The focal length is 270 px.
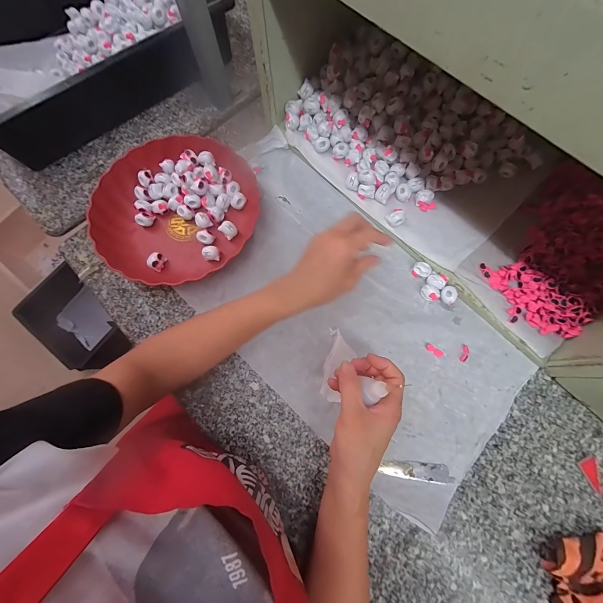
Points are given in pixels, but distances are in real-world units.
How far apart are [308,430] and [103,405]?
0.236 m

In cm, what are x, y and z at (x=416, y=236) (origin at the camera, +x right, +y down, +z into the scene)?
(17.6, -9.9, 40.9)

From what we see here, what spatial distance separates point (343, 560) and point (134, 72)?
716 mm

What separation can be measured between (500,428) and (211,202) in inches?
20.73

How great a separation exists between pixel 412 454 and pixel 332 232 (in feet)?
0.987

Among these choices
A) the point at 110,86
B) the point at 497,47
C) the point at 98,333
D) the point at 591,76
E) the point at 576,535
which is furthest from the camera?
the point at 98,333

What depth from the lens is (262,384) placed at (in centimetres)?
37.3

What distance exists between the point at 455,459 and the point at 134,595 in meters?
0.354

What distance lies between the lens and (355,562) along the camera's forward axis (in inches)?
9.82

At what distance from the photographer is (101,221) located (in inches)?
15.63

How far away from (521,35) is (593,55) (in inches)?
1.64

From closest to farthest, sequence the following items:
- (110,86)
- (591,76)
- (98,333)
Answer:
(591,76) → (110,86) → (98,333)

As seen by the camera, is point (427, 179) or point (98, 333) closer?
point (427, 179)

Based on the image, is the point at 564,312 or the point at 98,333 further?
the point at 98,333

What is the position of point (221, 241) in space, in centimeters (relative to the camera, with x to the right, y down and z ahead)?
(-12.6, -9.3, 41.7)

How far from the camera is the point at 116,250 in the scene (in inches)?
15.71

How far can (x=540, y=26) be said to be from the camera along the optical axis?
159 mm

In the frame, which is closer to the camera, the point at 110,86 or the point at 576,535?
the point at 576,535

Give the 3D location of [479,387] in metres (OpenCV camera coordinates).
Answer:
(0.246, 0.118, 0.368)

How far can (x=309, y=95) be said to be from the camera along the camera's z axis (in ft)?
1.445

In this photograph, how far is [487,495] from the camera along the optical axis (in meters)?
0.335

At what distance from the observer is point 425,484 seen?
33.7cm

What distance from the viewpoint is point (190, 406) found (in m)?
0.365
